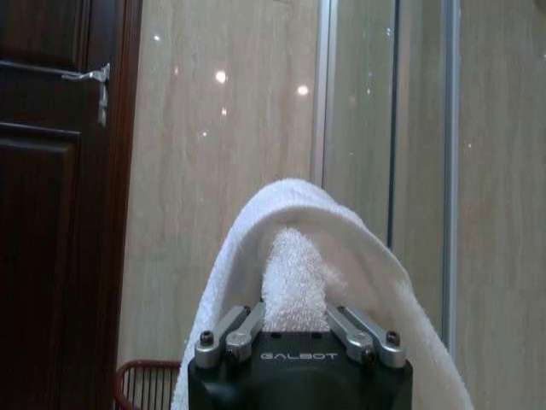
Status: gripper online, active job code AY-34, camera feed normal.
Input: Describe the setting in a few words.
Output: Indoor room with shiny beige walls
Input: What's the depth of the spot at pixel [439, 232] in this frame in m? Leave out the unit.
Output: 0.363
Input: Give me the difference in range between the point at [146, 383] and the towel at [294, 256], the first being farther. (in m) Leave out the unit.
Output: 0.539
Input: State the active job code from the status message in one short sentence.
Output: The active job code is AY-34.
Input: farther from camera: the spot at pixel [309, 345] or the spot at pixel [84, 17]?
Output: spot at pixel [84, 17]
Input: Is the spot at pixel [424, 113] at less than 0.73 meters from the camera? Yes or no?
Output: Yes
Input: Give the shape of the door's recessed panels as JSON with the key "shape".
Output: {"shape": "rectangular"}
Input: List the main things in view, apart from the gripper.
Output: White cloth, dark door, glass panel, reddish basket
